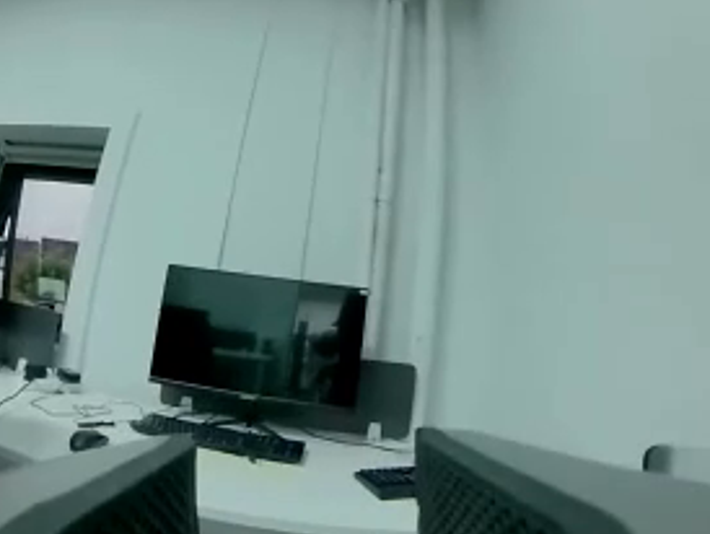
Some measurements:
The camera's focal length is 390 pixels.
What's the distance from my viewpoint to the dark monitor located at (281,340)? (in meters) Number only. 1.110
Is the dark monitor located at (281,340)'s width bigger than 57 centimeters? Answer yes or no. No
